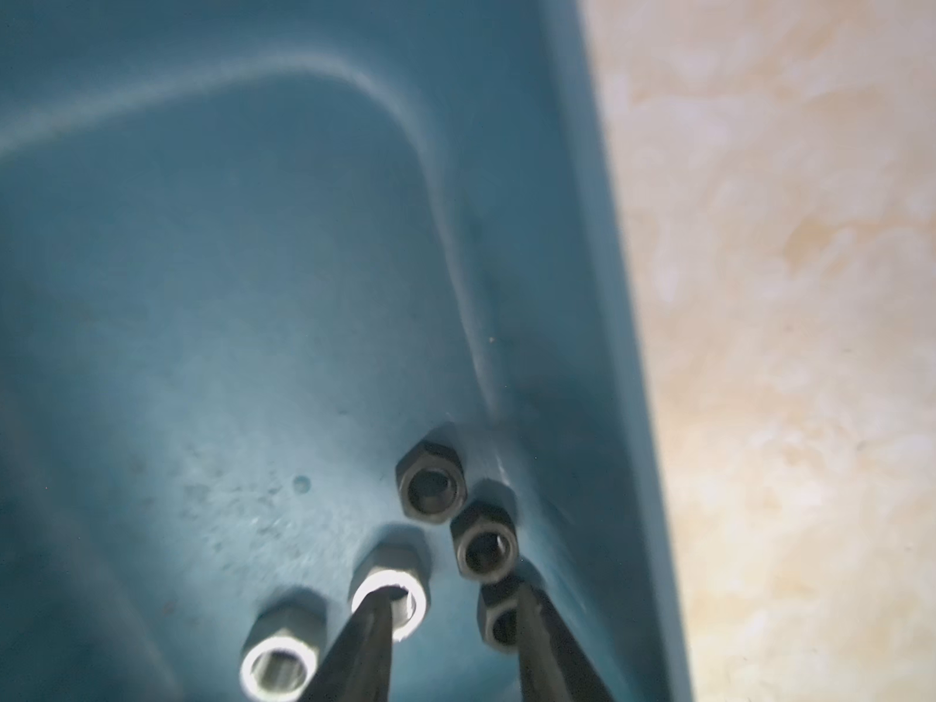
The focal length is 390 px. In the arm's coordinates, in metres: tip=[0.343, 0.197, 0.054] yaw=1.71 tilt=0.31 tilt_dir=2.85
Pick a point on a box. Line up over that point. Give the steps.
Box: at (206, 304)
Going straight down, the gripper lands at: (446, 526)
Offset right in the image ~ -0.069 m
Offset up in the image ~ 0.064 m
Image right, in the arm's axes = (cos(yaw), sin(yaw)) = (cos(1.71), sin(1.71)) = (-0.139, 0.990)
Image up, in the arm's axes = (-sin(yaw), cos(yaw)) = (-0.990, -0.139)
Move = offset right * image right + offset up * image up = -0.069 * (-0.139, 0.990) + 0.064 * (-0.990, -0.139) = (-0.054, -0.077) m
Target = tip + move = (0.343, 0.197) + (-0.054, -0.077) = (0.289, 0.120) m
Distance to move = sqrt((-0.054)**2 + (-0.077)**2) = 0.094 m
Lined up to begin with (within 0.02 m)? 0.094 >= 0.02, so no
